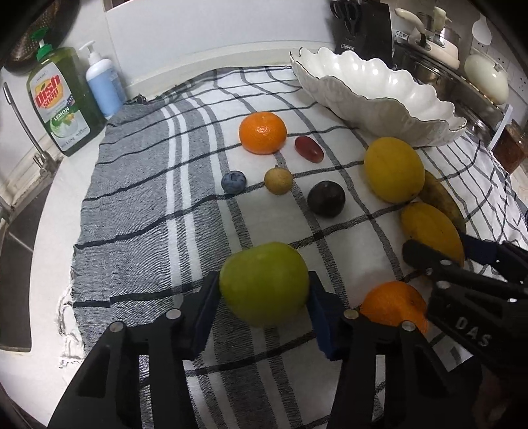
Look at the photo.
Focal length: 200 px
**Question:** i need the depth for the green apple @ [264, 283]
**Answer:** The depth is 8.8 centimeters.

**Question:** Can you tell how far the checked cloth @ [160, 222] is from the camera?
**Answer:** About 15.7 centimeters from the camera.

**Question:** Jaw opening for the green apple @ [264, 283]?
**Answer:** About 4.3 centimeters across.

